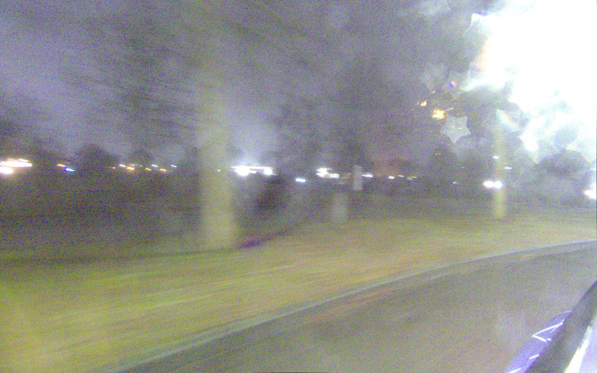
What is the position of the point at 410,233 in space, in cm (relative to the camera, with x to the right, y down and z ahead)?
(313, 131, 834)

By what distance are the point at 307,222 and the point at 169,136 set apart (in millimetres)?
7145

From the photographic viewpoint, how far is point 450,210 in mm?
14108

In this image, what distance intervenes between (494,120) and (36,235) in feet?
44.6

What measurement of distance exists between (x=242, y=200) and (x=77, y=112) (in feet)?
23.4

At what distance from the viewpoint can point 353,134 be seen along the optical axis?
61.4 feet

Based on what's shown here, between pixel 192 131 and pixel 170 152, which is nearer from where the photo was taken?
pixel 192 131

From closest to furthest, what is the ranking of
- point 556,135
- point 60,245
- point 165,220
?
point 60,245 < point 165,220 < point 556,135

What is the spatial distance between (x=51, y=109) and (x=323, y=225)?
34180mm

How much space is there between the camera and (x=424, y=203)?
1673 centimetres

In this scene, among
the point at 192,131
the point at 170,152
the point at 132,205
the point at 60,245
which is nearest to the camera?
the point at 60,245

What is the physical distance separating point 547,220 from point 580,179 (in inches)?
946

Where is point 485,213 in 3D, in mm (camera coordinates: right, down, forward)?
(8376, 1268, 13538)

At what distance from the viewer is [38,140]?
30.5m

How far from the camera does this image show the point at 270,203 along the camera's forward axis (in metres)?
13.5

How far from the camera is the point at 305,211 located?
1197 cm

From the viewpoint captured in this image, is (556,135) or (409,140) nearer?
(409,140)

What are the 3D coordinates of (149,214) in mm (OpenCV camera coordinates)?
(-4619, 949, 9837)

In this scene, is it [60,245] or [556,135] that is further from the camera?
[556,135]

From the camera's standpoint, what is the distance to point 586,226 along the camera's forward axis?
11.0 m

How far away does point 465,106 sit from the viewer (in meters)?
11.3

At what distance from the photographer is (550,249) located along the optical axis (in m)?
7.12

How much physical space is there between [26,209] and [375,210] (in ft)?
39.8
